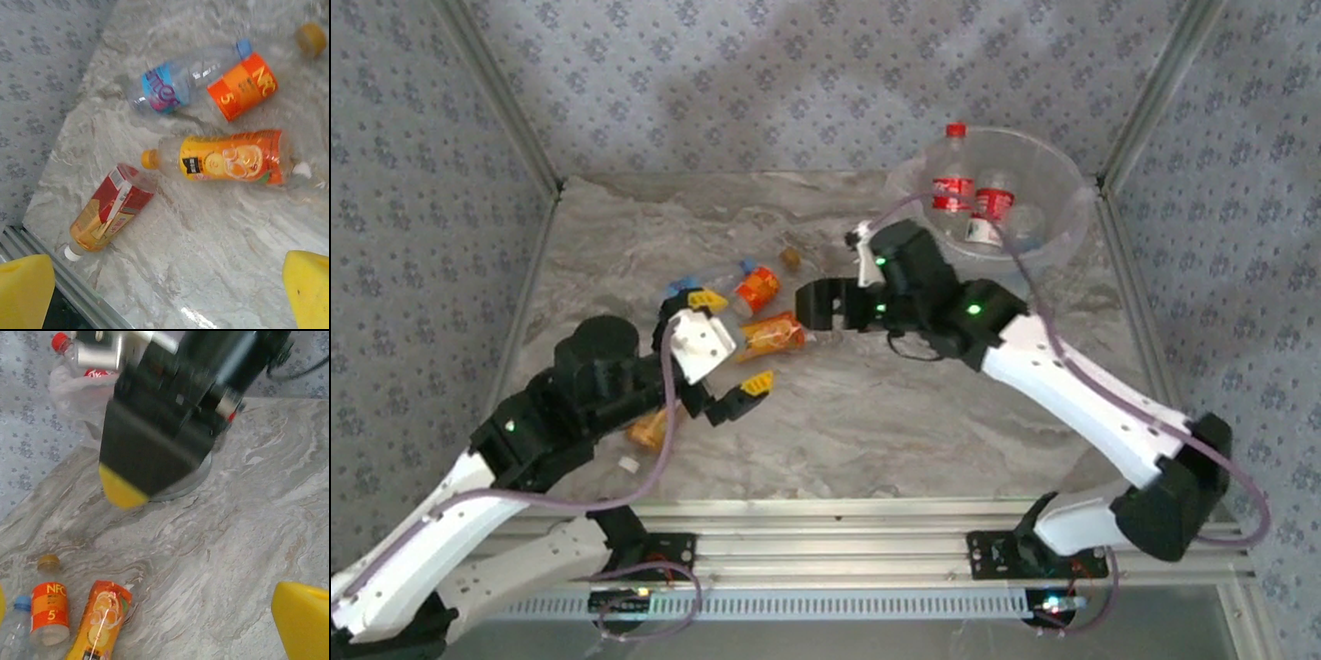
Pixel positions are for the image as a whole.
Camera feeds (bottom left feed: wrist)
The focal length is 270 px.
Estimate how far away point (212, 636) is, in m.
0.367
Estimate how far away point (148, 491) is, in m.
0.152
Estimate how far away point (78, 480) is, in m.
0.695
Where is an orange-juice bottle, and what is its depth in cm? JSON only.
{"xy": [49, 610], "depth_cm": 40.5}
